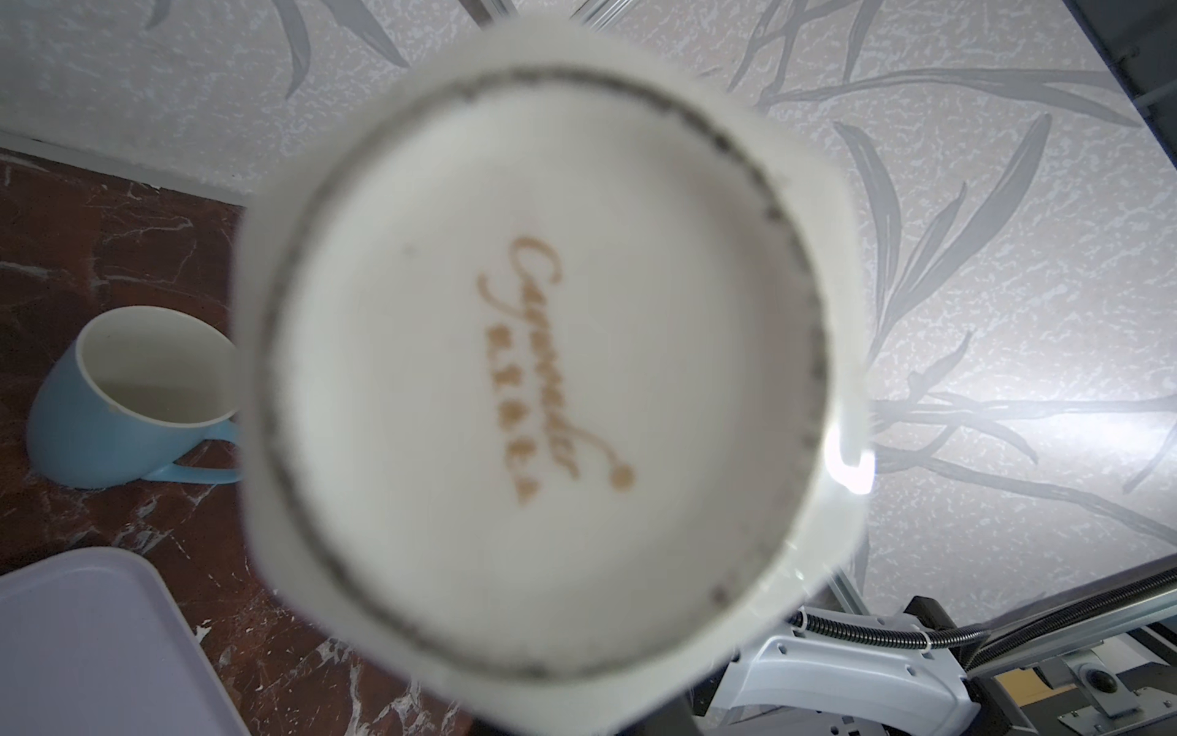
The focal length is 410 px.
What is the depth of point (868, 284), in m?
0.59
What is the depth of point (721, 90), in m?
0.61
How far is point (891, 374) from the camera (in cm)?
59.6
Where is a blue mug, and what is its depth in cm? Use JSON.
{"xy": [100, 412], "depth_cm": 22.5}
